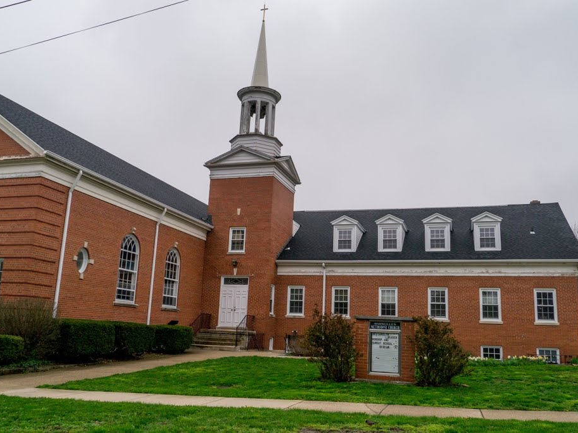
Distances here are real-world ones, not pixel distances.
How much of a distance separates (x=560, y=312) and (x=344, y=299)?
9.65 metres

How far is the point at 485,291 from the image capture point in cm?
2472

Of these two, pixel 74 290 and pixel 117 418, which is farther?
pixel 74 290

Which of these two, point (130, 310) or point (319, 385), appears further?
point (130, 310)

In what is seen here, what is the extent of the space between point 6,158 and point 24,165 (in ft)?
2.20

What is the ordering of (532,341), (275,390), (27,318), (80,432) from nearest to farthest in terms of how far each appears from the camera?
1. (80,432)
2. (275,390)
3. (27,318)
4. (532,341)

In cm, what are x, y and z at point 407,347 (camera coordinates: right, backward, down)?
(279, -1263, 309)

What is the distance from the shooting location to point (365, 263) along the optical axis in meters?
26.6

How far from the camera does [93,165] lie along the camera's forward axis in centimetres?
2064

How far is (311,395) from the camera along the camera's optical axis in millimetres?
10688

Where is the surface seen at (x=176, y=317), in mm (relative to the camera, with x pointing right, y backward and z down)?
(-5160, -24506, 4610)

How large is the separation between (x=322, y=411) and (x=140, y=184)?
17734 mm

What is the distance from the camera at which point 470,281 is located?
81.8 feet

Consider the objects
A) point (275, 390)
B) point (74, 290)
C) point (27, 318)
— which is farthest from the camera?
point (74, 290)

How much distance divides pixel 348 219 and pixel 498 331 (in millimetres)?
9079

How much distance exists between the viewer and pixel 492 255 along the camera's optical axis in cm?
2503

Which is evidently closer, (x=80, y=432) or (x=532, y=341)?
(x=80, y=432)

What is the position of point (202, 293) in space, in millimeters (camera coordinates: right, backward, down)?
(-4357, -26883, 3848)

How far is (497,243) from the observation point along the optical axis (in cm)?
2552

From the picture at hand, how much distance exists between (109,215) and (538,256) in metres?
18.5

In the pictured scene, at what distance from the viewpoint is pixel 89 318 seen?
1899 cm

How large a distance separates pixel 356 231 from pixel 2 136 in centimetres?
1705

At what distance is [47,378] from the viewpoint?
44.2 feet
